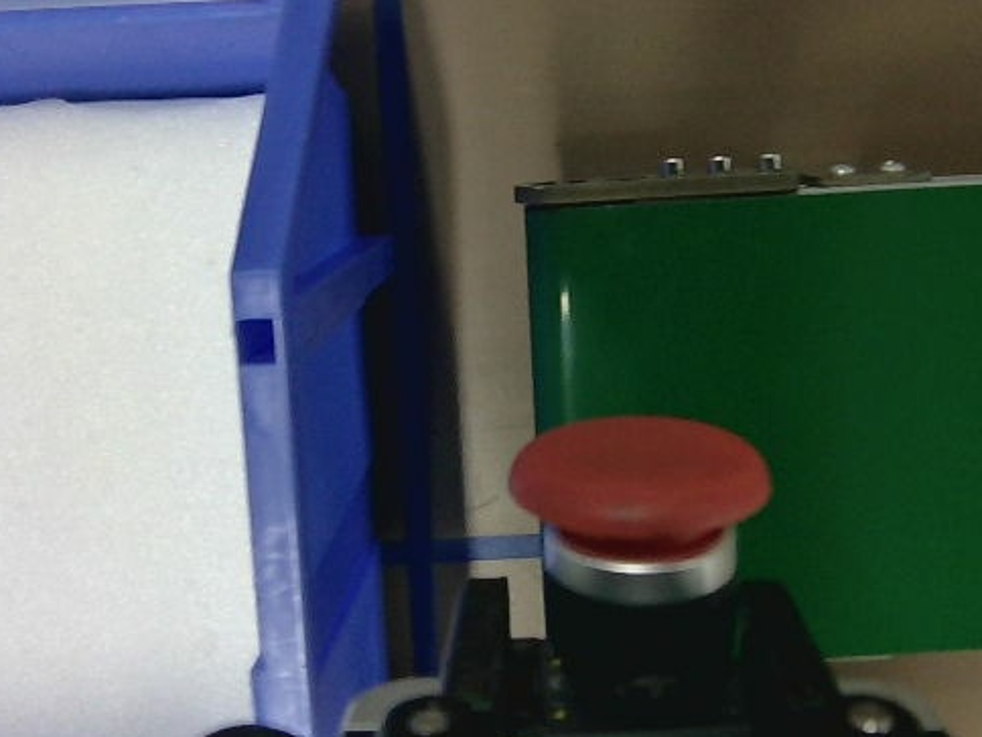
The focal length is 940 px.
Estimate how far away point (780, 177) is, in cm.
24.9
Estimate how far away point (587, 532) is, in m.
0.138
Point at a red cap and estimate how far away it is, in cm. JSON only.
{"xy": [629, 486], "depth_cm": 13.9}
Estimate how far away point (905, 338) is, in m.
0.257
